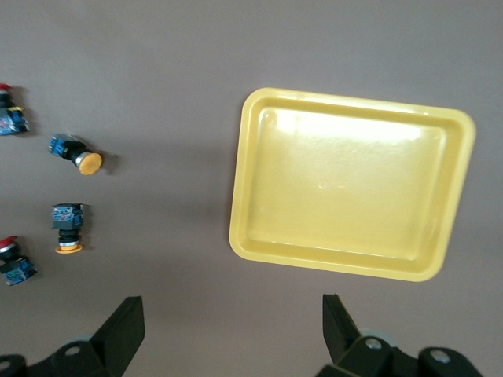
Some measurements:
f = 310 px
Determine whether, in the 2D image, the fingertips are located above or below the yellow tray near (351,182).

below

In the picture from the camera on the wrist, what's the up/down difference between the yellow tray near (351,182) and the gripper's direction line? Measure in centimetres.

up by 3.4 cm

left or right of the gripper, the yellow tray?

right

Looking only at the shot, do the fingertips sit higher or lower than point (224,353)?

higher

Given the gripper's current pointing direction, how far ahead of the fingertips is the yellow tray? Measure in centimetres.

roughly 31.6 cm

